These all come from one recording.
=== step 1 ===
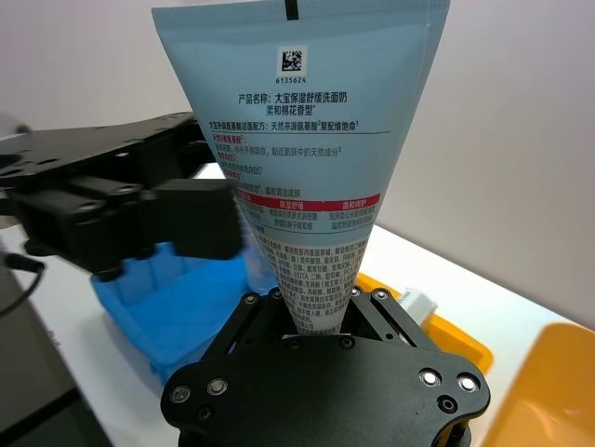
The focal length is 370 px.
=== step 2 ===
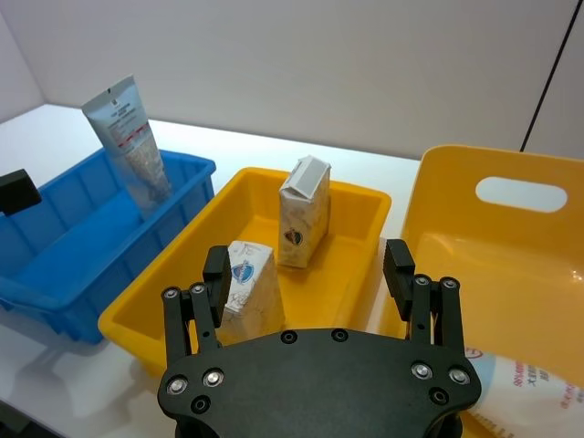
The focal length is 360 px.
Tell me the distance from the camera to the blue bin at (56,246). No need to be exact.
441 mm
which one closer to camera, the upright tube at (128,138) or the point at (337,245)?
the upright tube at (128,138)
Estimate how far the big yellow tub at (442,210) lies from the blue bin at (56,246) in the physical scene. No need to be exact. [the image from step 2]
464 mm
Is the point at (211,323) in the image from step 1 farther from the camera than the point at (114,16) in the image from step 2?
no
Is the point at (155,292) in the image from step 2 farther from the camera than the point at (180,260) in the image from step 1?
no
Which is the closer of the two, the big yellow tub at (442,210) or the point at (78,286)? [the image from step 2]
the point at (78,286)
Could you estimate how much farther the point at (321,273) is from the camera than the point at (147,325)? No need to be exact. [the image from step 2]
74 mm
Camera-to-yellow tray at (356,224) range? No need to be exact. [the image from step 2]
404 mm
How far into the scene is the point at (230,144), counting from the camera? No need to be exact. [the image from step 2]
610 mm
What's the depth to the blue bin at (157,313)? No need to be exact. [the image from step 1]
481 mm
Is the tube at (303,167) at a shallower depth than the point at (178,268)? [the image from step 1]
yes
